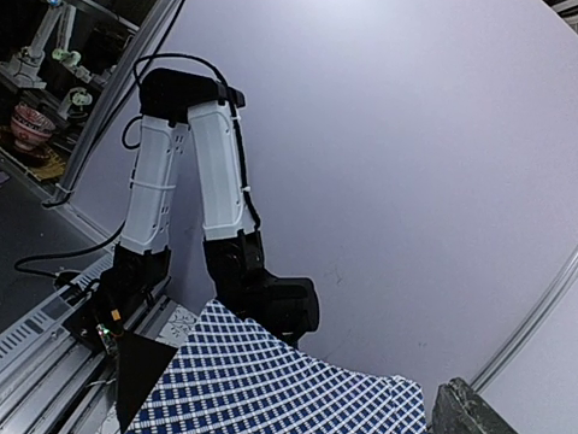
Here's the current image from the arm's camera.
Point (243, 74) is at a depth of 29 inches.
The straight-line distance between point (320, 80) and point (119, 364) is 23 inches.
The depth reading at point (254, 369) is 4 inches.
